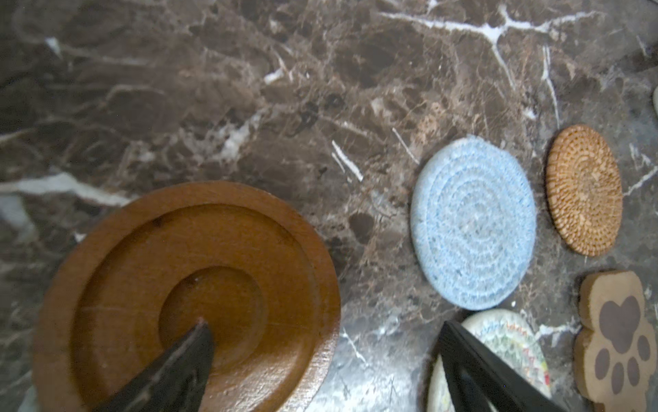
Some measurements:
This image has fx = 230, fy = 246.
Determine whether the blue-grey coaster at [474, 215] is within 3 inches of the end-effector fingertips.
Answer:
no
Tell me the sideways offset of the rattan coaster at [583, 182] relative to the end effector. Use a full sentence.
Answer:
Centering the tool tip on the rattan coaster at [583, 182] calls for a sideways translation of 8.7 inches right.
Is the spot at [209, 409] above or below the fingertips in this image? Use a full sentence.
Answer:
In the image, the spot at [209, 409] is below the fingertips.
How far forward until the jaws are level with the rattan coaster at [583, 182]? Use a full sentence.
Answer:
Depth-wise, along the approach, the rattan coaster at [583, 182] lies in front of the fingers by 4.8 inches.
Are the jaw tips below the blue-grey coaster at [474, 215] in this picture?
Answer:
Yes.
